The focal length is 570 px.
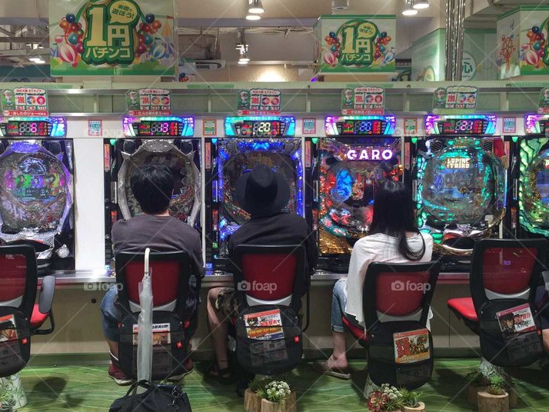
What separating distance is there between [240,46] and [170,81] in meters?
6.90

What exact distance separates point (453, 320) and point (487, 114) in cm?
145

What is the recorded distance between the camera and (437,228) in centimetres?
394

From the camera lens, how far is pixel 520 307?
318 cm

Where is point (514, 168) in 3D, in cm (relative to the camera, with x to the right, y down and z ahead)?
(160, -25, 390)

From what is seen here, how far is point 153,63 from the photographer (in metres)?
4.00

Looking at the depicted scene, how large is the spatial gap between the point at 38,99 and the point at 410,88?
2.60m

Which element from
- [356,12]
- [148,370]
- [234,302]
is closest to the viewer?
[148,370]

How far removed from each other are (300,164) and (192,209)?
0.78m

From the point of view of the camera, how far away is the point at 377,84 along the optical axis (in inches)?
163

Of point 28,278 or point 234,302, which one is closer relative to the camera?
point 28,278

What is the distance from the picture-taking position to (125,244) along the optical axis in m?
3.05

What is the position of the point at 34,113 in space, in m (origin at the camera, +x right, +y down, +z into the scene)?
(-1.59, -0.61, 3.67)

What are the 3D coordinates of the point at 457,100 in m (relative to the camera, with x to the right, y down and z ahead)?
(1.25, -0.73, 3.96)

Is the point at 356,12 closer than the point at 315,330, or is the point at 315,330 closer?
the point at 315,330

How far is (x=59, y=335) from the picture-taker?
12.6 ft

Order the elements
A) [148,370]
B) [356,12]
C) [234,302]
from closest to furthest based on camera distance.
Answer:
[148,370], [234,302], [356,12]

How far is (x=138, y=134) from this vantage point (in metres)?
3.65

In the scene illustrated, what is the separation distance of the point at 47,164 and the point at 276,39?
8549mm

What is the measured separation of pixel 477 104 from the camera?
427cm

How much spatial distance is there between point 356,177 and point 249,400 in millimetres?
1586

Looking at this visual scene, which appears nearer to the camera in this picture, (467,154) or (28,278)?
(28,278)

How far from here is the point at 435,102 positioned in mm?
3994
